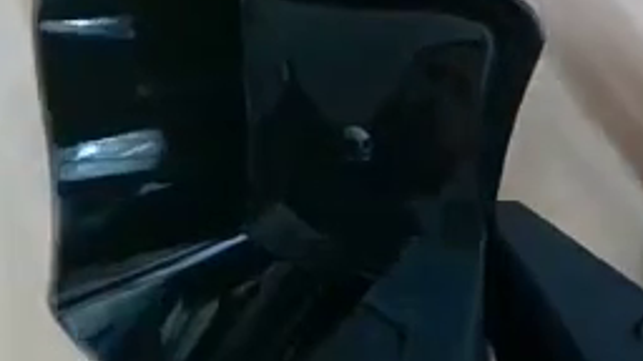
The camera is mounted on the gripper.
Which is closer to the camera if you compare the spot at (64, 344) and the spot at (172, 171)?
The spot at (172, 171)
What distance is the spot at (478, 206) from the camera at?
Roughly 4.0 inches
Checking: how far is the spot at (553, 146) from my camera right now?
Roughly 6.0 inches
Guess how far the spot at (16, 229) is from the lens.
Roughly 8.8 inches
